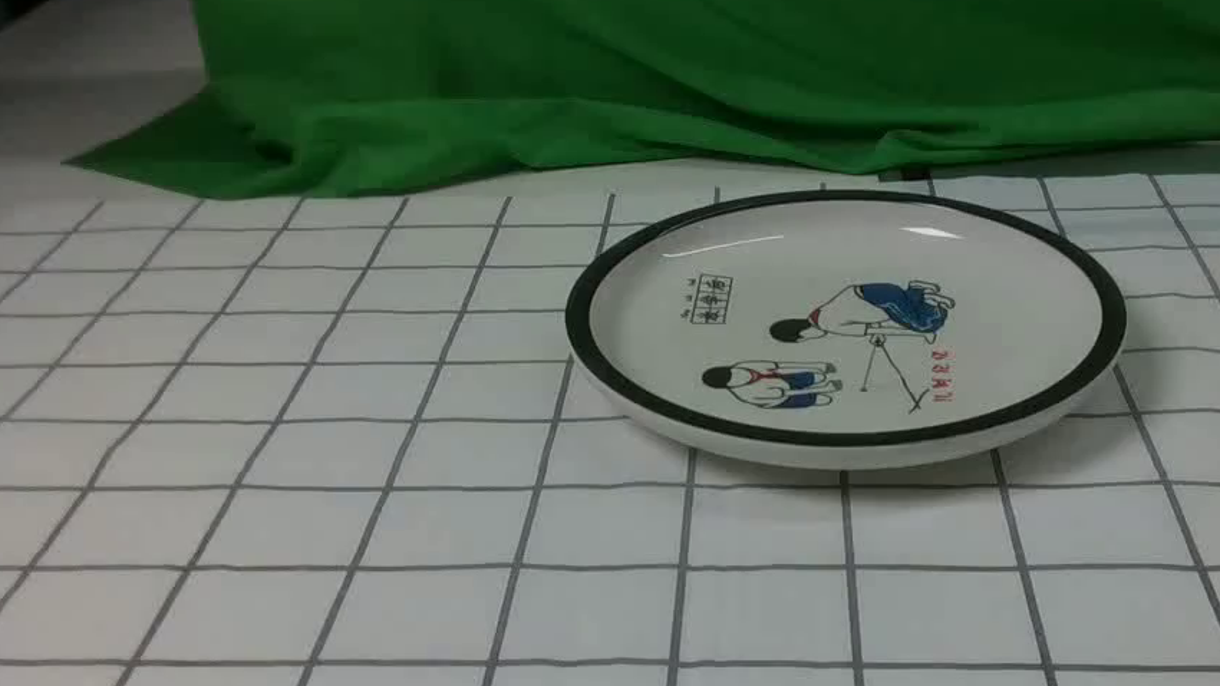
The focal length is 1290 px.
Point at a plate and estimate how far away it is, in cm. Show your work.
Location: (821, 330)
Opposite edges: (567, 330), (1124, 330)
Apparent size = 1124 - 567 = 557 px
Physical size ≈ 18.4 cm
Depth = focal length × physical size / apparent size = 1290 × 18.4 / 557 = 42.6 cm
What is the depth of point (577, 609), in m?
0.355
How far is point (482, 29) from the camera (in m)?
0.611
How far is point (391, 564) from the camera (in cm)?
37.4
